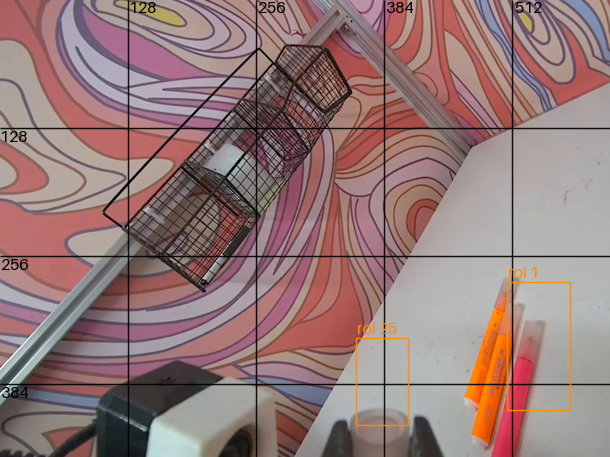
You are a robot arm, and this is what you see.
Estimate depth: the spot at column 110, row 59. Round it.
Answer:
roughly 66 cm
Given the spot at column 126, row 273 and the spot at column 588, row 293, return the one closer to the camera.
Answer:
the spot at column 588, row 293
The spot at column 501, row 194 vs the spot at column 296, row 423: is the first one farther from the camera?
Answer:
no
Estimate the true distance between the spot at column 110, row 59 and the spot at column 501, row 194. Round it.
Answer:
roughly 64 cm
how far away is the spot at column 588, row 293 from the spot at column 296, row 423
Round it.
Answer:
roughly 51 cm
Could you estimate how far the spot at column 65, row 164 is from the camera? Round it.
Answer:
roughly 63 cm
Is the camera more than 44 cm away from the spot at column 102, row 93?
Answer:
yes
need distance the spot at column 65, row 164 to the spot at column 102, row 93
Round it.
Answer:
roughly 12 cm
